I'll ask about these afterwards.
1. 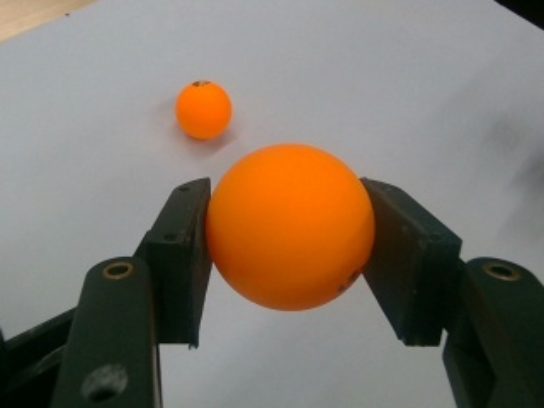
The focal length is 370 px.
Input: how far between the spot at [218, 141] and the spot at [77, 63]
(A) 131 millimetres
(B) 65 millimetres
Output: A
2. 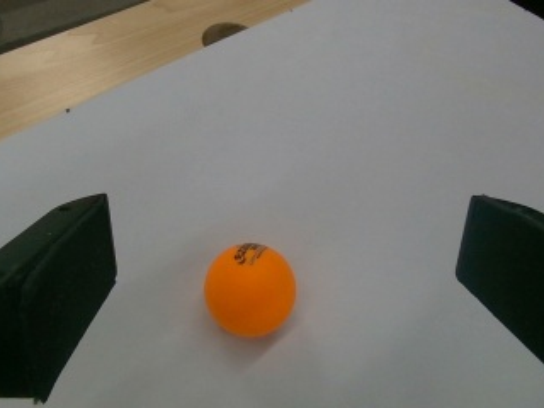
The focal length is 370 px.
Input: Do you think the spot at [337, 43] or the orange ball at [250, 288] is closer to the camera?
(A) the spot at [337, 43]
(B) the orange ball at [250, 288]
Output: B
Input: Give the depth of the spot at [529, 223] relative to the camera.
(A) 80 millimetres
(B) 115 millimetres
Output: A
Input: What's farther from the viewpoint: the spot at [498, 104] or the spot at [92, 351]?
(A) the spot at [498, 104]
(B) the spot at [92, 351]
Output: A
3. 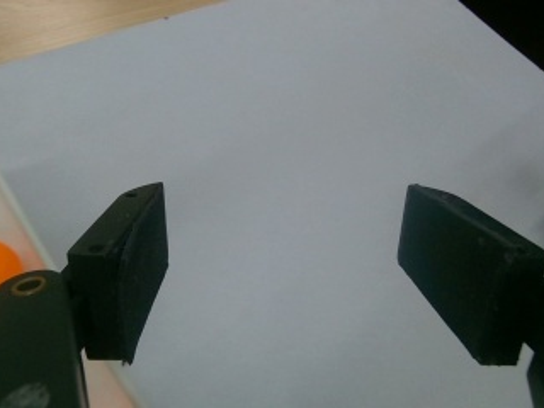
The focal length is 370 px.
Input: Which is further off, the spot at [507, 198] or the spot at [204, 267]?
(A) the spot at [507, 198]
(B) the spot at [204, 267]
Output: A
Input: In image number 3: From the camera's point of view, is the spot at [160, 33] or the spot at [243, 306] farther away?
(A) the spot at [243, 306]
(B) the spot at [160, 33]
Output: B
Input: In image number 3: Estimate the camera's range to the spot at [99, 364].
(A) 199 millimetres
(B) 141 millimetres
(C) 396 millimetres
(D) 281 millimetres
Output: A
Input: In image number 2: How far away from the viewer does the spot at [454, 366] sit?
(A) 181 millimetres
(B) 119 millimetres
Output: A
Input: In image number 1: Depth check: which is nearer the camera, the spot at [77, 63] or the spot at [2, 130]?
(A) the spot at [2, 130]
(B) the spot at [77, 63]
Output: A
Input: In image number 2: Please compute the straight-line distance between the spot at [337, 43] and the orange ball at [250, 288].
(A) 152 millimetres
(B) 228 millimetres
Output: B
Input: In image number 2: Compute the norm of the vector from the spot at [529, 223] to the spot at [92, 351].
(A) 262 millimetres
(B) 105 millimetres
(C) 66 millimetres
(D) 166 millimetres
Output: D
